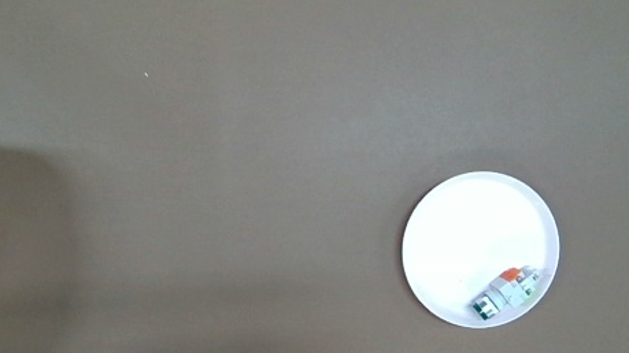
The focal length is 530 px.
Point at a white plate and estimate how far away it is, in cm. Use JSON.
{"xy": [480, 225], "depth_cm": 63.1}
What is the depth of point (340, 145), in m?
0.627
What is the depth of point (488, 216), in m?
0.629
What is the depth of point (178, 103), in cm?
62.3
